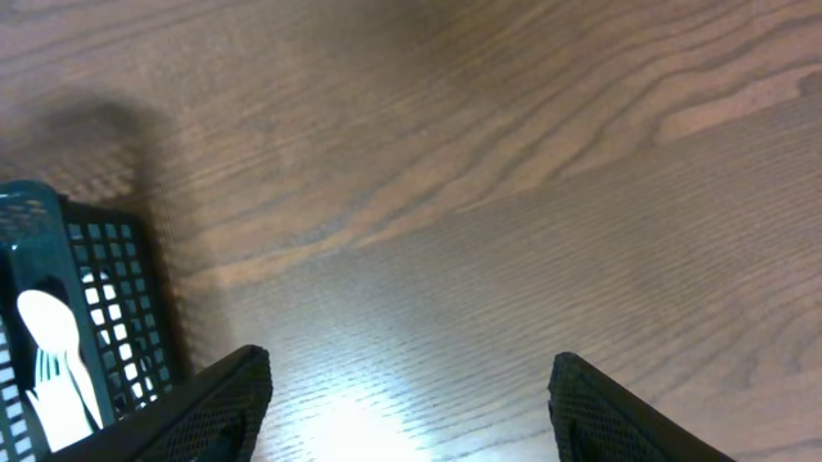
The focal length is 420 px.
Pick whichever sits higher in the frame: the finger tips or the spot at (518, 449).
The finger tips.
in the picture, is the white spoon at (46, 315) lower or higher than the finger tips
Higher.
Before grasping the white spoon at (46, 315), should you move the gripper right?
No.
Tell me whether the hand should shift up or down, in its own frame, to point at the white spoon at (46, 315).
Down.
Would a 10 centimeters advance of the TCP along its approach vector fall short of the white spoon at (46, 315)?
Yes.
